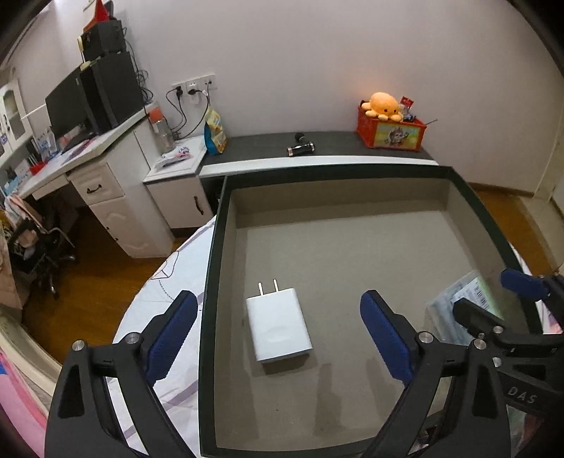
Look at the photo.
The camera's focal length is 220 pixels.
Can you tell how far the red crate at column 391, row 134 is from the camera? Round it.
86 cm

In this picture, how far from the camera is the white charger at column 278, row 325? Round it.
14 cm

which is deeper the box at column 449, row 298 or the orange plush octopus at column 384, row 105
the orange plush octopus

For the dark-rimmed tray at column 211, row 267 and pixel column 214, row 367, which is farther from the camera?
the dark-rimmed tray at column 211, row 267

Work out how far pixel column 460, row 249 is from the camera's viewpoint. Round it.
18 cm

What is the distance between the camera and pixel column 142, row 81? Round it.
79 cm

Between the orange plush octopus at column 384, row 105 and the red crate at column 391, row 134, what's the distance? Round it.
15 cm

